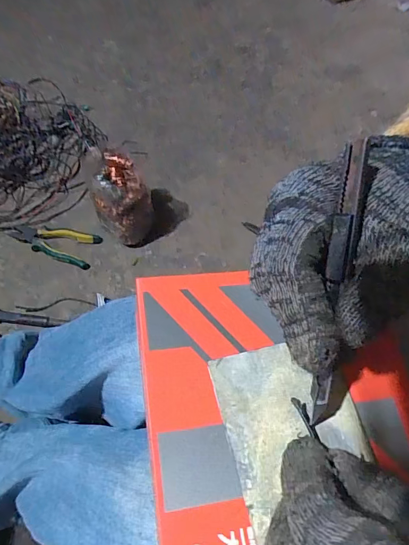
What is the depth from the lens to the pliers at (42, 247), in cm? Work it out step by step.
Edge pixels: (7, 235), (88, 264)
Physical size across the line of sight ≈ 17.4 cm
Size in pixels = √((88 - 7)² + (264 - 235)²) = 86 px
Focal length ≈ 400 px
Distance from the camera = focal length · physical size / size in pixels = 400 · 17.4 / 86 = 80.9 cm
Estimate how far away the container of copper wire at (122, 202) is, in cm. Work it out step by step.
Edge pixels: (97, 146), (133, 246)
Physical size across the line of sight ≈ 20.4 cm
Size in pixels = √((133 - 97)² + (246 - 146)²) = 106 px
Distance from the camera = focal length · physical size / size in pixels = 400 · 20.4 / 106 = 77.0 cm
